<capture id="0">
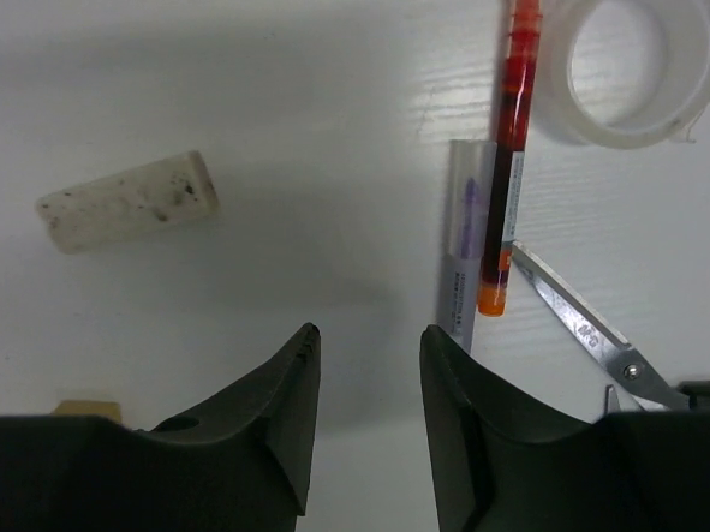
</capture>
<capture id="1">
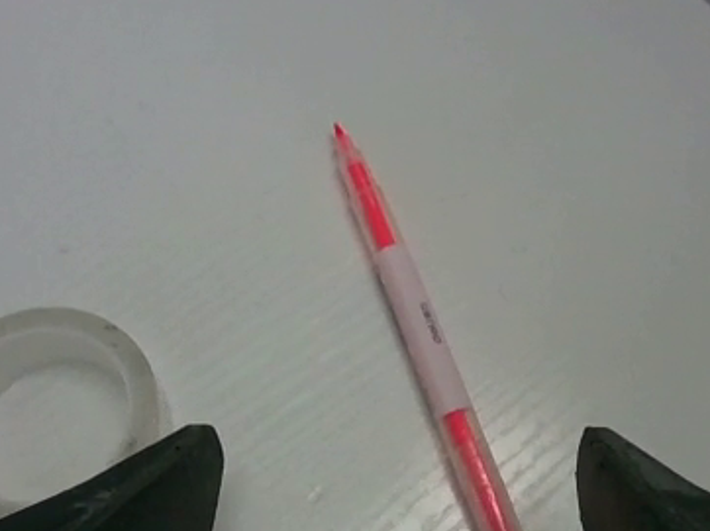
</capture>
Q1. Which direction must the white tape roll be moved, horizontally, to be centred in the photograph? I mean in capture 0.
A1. left

